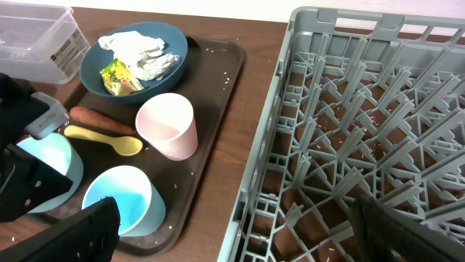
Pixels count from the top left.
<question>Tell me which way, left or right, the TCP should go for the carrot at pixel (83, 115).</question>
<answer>Left</answer>
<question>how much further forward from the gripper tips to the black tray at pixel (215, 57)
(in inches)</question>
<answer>~16.7 in</answer>
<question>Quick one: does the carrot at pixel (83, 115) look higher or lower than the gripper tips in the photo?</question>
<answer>Higher</answer>
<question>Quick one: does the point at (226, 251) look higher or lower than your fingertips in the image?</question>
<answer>Lower</answer>
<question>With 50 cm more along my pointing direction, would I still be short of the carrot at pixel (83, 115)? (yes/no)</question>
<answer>No</answer>
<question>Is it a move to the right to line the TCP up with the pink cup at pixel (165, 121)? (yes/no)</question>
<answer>No</answer>
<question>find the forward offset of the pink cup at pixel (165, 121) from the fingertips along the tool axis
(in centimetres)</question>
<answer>~24.9 cm</answer>
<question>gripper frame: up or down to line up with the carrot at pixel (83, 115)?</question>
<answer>Down</answer>
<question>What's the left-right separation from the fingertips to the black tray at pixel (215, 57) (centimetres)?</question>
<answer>Left: 3.3 cm</answer>
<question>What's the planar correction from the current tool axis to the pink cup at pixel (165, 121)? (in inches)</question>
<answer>Left: 3.8 in / down: 2.4 in</answer>
